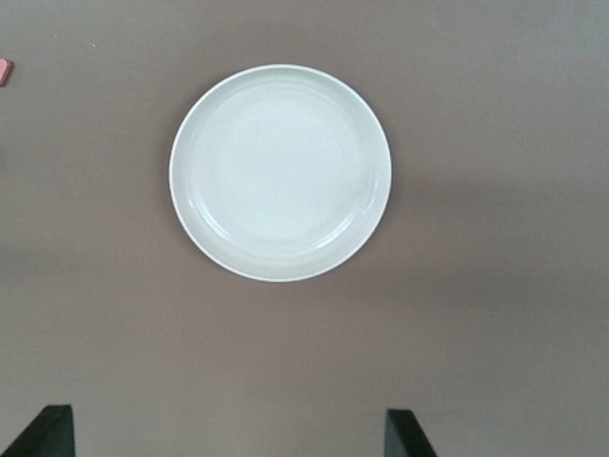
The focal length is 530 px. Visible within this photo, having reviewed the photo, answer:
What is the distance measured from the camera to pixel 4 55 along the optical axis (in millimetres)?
444

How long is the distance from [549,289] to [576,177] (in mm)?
115

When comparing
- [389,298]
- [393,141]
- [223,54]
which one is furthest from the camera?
[389,298]

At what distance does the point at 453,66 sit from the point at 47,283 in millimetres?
438

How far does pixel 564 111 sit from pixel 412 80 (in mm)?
145

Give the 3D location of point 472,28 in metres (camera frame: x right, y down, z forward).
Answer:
(0.146, -0.175, 0.471)

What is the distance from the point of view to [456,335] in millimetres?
557

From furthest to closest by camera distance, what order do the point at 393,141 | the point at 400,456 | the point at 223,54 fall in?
the point at 393,141
the point at 223,54
the point at 400,456

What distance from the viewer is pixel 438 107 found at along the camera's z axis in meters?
0.489

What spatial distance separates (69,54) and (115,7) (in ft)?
0.190

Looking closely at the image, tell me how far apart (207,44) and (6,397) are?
0.423 meters

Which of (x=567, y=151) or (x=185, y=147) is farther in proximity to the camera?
(x=567, y=151)

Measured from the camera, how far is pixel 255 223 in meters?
0.505

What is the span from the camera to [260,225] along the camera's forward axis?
50.6 cm

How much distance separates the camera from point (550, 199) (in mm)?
522

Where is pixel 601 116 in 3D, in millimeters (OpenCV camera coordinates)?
(273, -103, 503)

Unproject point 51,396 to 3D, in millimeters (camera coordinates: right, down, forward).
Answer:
(-271, 179, 546)

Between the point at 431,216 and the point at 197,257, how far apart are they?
230 millimetres

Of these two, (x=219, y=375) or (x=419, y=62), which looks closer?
(x=419, y=62)

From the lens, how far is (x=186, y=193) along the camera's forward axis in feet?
1.573

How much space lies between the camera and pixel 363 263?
527mm

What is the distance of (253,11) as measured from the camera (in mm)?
453

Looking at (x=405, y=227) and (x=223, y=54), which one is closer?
(x=223, y=54)
